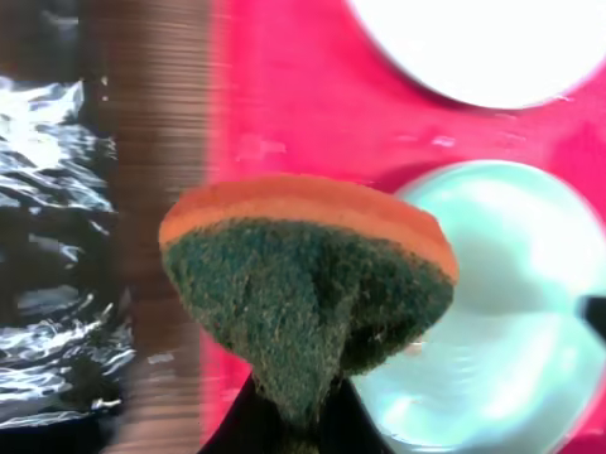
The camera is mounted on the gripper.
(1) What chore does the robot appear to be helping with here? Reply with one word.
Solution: Cleaning
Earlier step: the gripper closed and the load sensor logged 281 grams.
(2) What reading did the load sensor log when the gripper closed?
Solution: 281 grams
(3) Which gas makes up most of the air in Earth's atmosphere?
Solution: Nitrogen
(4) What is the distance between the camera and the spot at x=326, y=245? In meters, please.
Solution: 0.070
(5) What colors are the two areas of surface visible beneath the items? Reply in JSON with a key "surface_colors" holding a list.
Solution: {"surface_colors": ["pink-red", "brown"]}
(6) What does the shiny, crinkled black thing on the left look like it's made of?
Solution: Thin plastic
